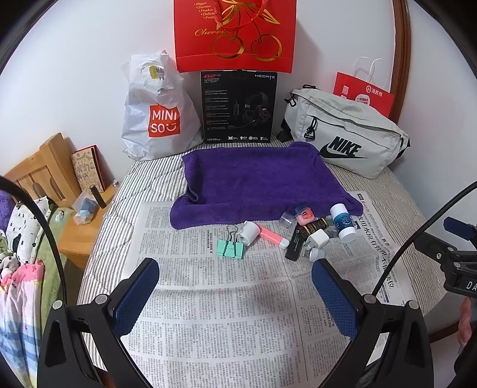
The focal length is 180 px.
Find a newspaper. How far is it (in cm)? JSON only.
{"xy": [226, 298], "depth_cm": 23.7}
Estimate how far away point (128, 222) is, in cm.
33.9
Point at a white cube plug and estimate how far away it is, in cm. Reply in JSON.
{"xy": [318, 238], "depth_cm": 28.5}
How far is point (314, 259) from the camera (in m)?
0.269
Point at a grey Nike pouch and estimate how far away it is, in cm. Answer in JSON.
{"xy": [343, 134], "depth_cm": 41.3}
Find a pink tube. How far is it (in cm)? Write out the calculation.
Pixel: (272, 235)
Opposite edges: (259, 230), (288, 245)
Size in the image = √((288 - 259)² + (245 - 230)²) = 33 px
Real size ≈ 5.5 cm
Depth = focal length × real size / size in the image = 180 × 5.5 / 33 = 30.0 cm
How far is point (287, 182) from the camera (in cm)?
41.5
